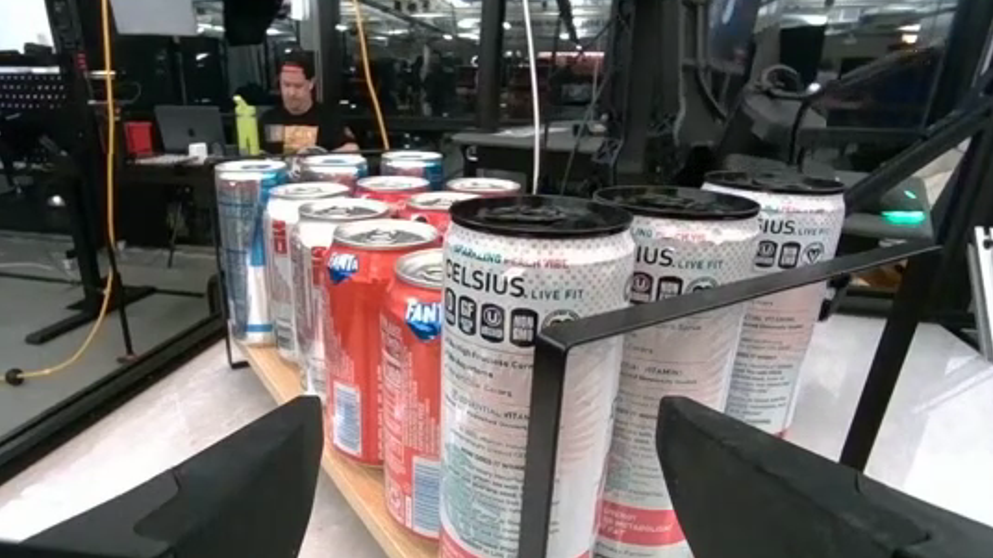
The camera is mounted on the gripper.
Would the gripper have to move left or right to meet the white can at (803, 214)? From what I can see, right.
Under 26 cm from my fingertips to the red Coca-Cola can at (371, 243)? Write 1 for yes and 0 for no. 1
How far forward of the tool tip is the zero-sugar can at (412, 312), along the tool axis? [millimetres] 119 mm.
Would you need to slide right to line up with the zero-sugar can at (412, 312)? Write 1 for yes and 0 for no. 0
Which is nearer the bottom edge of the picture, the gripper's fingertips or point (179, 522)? Point (179, 522) is closer to the bottom edge than the gripper's fingertips.
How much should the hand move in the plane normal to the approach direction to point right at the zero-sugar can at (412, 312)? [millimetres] It's 18 mm left and 22 mm down.
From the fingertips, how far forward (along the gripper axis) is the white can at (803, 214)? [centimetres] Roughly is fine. The white can at (803, 214) is 13 cm ahead.
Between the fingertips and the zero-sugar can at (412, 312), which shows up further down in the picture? The fingertips are further down in the picture.
